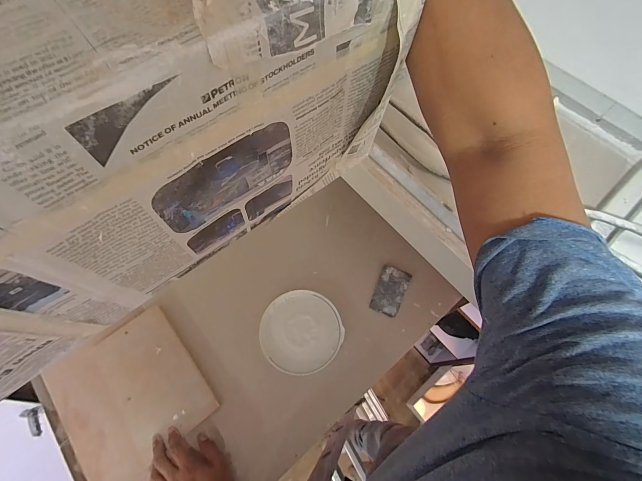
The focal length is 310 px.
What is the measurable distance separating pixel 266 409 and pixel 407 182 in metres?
0.523

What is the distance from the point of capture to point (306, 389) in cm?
65.8

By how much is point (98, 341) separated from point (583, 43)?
4.235 feet

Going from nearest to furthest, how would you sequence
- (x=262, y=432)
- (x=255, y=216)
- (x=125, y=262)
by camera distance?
(x=125, y=262), (x=255, y=216), (x=262, y=432)

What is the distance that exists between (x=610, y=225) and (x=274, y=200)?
0.622 m

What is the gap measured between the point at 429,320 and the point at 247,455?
0.456 metres

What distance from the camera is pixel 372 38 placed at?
0.228 meters

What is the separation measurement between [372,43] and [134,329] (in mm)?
690

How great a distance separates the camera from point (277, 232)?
2.405ft

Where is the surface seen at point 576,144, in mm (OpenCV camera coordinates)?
(570, -215, 685)

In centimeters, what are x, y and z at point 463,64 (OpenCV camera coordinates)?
(10.6, -13.1, 23.0)

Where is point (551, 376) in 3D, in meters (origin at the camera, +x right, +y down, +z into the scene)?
(0.131, 0.078, 0.176)

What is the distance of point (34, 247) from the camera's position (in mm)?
175

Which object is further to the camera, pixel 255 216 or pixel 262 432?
pixel 262 432

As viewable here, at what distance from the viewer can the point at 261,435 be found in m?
0.600

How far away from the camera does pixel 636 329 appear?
6.55 inches

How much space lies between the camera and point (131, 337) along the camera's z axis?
2.111 feet

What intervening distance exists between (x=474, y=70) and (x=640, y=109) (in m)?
0.721

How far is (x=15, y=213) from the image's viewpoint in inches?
6.03

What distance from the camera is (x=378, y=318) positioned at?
26.92 inches

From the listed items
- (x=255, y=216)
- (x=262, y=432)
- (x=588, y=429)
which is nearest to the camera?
(x=588, y=429)

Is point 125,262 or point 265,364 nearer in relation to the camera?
point 125,262

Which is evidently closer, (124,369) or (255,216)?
(255,216)
